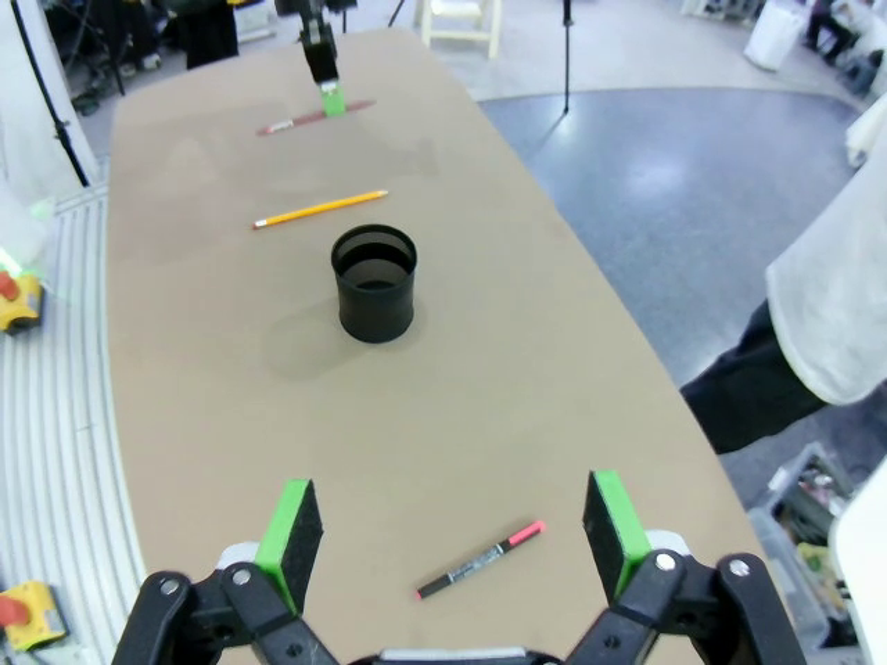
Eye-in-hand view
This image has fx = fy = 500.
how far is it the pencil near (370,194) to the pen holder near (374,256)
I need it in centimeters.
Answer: ~15.7 cm
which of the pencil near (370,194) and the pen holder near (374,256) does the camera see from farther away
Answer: The pencil is further.
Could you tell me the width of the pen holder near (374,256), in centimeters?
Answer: Something like 7.1 cm.
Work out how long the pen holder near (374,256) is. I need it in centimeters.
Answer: It's about 12.3 cm long.
